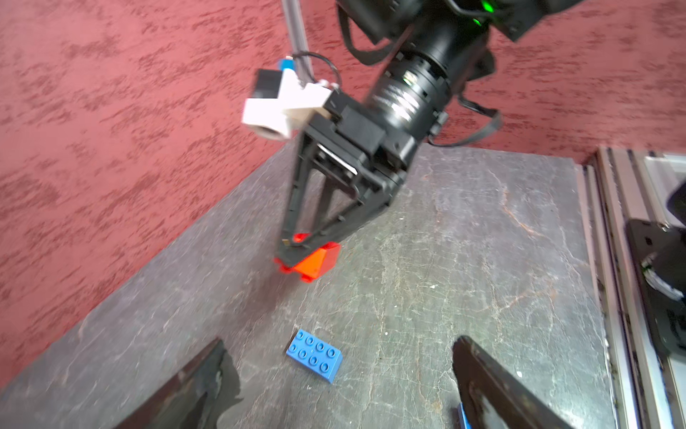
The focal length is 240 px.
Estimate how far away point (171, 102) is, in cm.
46.5
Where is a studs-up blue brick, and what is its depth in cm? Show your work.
Position in the image: (320, 356)
Opposite edges: (292, 341), (338, 368)
Span in the image = √((338 - 292)² + (368 - 341)²) = 53 px
Physical span ≈ 6.6 cm
Depth = focal length · physical span / span in the image = 240 · 6.6 / 53 = 29.9 cm
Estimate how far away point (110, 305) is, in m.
0.426
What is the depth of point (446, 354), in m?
0.290
